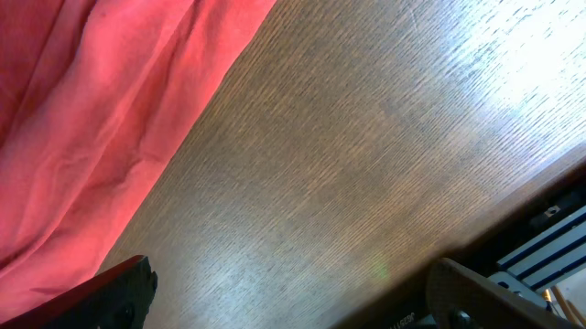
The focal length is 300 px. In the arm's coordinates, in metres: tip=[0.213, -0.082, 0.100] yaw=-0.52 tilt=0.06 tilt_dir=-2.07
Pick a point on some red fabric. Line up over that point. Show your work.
Red fabric: at (114, 64)
Spot straight below the gripper: (291, 136)
Error right in the picture ~ -0.092 m
Error up in the picture ~ 0.048 m
Picture right, in the arm's axes = (cos(yaw), sin(yaw)) = (cos(-0.52), sin(-0.52)) = (0.868, -0.497)
Picture up, in the arm's axes = (-sin(yaw), cos(yaw)) = (0.497, 0.868)
Move = error right * picture right + error up * picture up = -0.092 * (0.868, -0.497) + 0.048 * (0.497, 0.868) = (-0.056, 0.087) m
New position = tip + move = (0.213, -0.082) + (-0.056, 0.087) = (0.157, 0.005) m
Distance to move = sqrt((-0.056)**2 + 0.087**2) = 0.103 m
Lined up before the move (within 0.02 m)? 0.103 >= 0.02, so no
